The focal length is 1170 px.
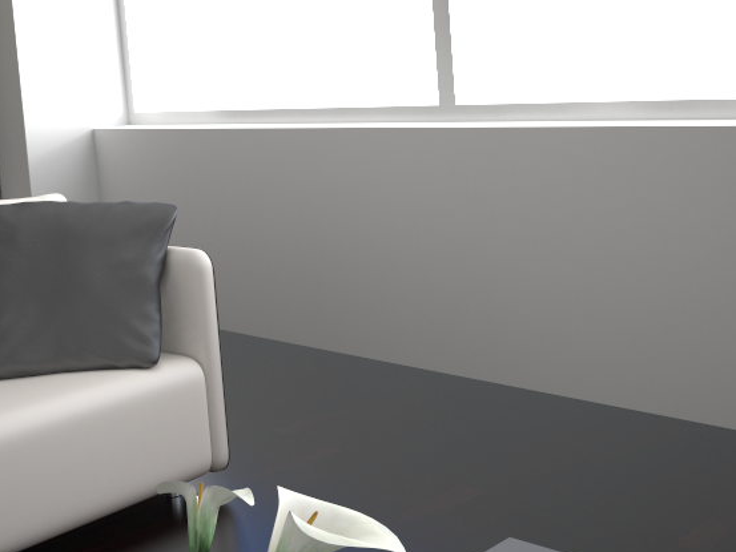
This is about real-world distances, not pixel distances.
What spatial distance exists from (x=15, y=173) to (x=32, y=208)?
91.6 inches

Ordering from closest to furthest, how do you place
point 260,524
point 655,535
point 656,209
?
point 655,535, point 260,524, point 656,209

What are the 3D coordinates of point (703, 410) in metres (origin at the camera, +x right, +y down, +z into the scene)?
(0.97, 0.38, 3.49)

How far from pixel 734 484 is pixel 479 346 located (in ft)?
3.87

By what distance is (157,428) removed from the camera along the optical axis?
3.02 meters

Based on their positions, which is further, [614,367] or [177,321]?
[614,367]

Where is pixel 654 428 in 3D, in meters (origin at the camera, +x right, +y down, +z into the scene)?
(0.83, 0.44, 3.48)

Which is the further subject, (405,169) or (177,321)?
(405,169)

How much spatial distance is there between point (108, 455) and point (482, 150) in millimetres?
1637

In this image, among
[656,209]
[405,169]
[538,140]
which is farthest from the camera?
[405,169]

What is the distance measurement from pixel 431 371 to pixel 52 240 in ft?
5.17

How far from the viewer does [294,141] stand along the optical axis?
4.52m

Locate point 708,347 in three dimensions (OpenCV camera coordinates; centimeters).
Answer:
(98, 20, 344)

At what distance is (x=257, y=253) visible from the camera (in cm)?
481

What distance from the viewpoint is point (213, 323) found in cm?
313

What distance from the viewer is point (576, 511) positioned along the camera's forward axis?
116 inches

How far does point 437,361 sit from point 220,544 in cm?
149

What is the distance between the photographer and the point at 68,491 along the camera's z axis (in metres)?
2.84

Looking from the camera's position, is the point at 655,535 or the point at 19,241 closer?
the point at 655,535

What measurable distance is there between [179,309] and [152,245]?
19 cm

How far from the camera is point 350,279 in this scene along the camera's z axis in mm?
4444

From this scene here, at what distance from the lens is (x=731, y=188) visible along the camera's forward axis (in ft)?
10.8

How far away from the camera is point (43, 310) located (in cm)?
309
